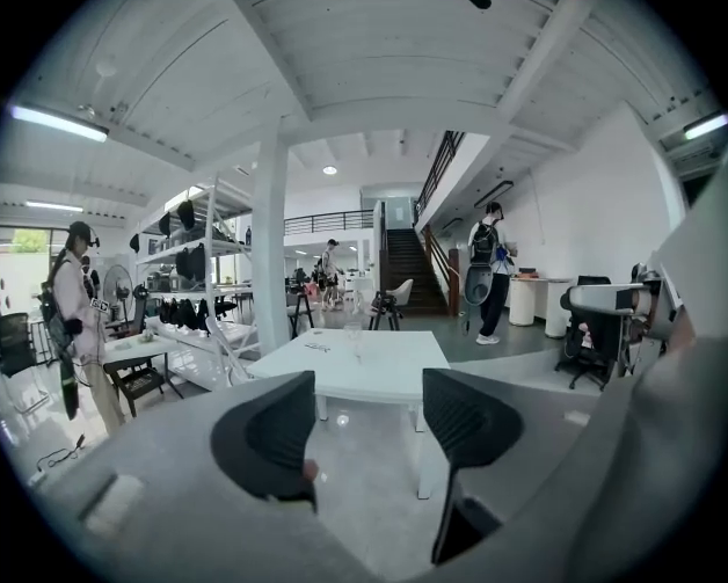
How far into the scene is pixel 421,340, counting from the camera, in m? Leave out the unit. 0.90
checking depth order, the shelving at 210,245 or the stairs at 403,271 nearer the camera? shelving
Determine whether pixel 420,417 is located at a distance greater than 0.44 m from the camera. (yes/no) yes
